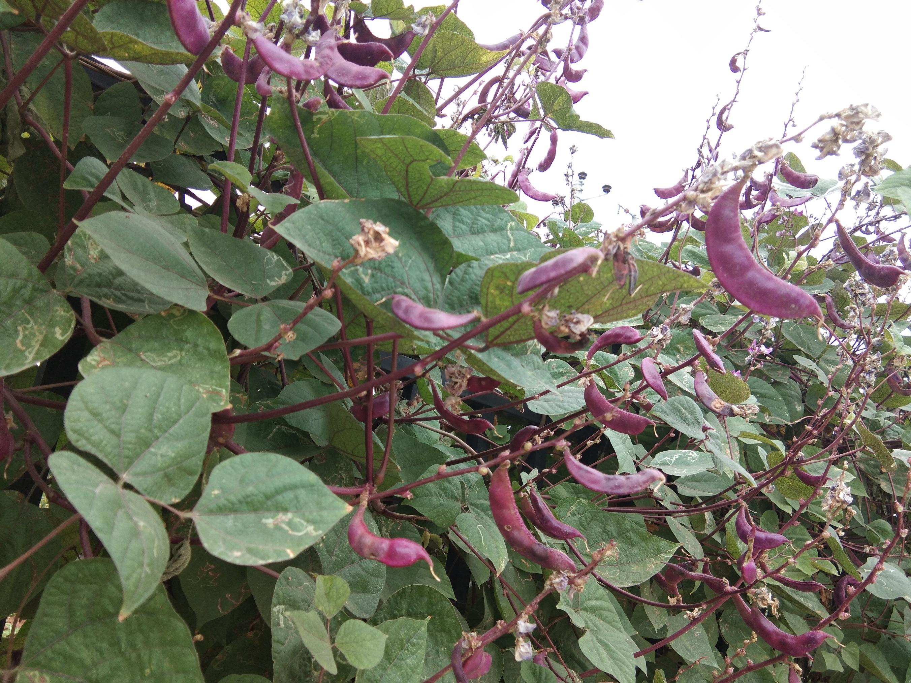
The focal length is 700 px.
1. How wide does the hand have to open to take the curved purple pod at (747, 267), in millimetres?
22 mm
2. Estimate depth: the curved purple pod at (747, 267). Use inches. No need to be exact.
15 in
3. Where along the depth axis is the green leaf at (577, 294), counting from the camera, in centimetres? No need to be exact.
37 cm
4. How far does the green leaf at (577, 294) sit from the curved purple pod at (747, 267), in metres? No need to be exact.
0.10 m
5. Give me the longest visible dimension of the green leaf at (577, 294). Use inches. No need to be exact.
5 in
